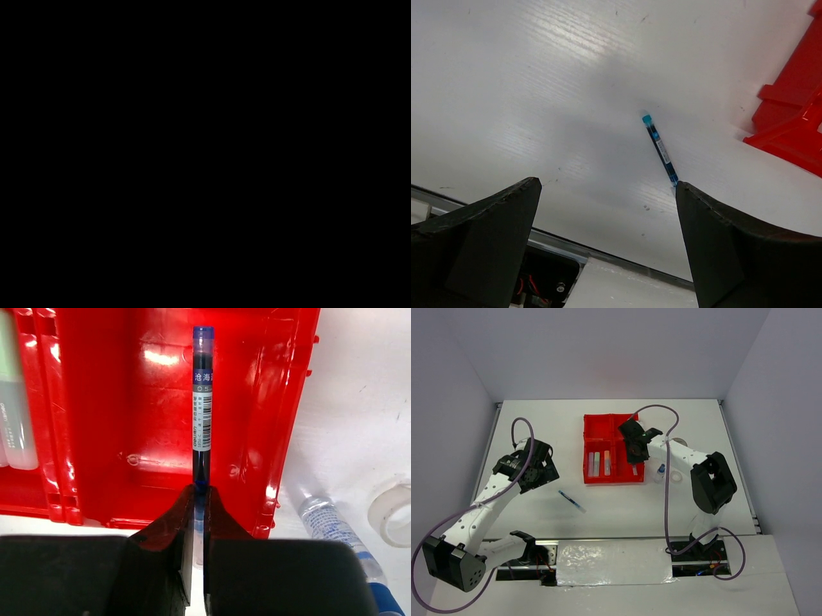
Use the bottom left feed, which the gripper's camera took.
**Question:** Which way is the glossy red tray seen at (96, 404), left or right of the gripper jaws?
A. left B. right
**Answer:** A.

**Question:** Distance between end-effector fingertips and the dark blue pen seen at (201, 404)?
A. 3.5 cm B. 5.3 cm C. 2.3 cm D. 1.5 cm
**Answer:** B.

